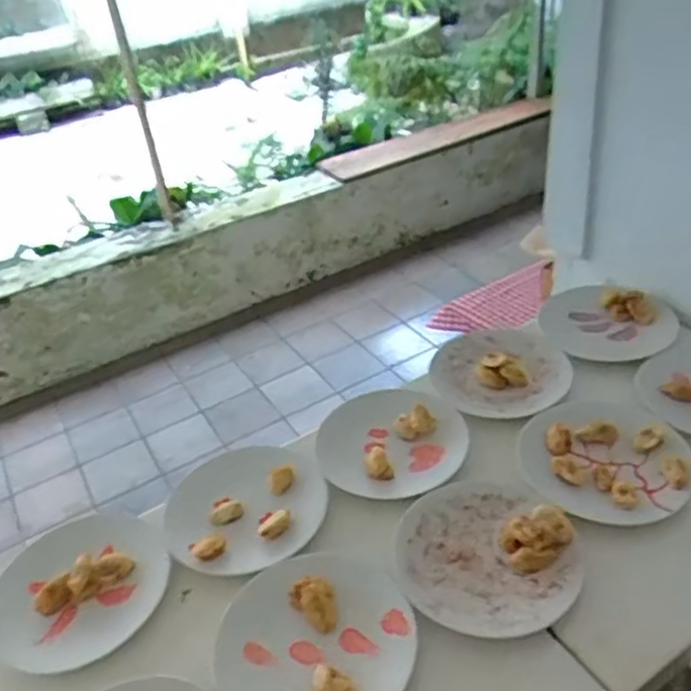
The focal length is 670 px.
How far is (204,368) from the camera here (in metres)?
2.38

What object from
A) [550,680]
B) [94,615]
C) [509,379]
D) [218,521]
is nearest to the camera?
[550,680]

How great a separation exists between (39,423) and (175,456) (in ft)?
1.70

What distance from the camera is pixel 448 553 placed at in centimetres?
75.9

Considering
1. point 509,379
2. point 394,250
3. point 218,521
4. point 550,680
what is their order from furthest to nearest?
1. point 394,250
2. point 509,379
3. point 218,521
4. point 550,680

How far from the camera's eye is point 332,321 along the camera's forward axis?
2476mm

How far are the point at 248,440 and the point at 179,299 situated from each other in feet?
2.51

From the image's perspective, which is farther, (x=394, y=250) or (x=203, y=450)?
(x=394, y=250)

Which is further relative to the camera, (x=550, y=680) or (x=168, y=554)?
(x=168, y=554)

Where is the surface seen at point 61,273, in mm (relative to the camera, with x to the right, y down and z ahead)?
(-990, -251, 2336)

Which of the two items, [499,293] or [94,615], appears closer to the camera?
[94,615]

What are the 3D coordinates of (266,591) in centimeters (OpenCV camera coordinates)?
(-8.6, 26.8, 73.0)

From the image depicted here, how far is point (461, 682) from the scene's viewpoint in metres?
0.64

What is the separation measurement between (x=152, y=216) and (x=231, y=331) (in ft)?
1.82

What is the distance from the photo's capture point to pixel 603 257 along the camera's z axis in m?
1.09

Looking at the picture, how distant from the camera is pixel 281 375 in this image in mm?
2255

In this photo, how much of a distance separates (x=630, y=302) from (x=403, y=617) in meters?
0.64

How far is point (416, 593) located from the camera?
0.71m

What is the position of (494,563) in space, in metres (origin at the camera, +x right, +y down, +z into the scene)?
(0.165, 0.241, 0.742)

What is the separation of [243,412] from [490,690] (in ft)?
5.09

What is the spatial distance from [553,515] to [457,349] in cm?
35.1

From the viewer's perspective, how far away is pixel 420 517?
0.79 meters

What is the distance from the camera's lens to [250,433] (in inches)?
80.51
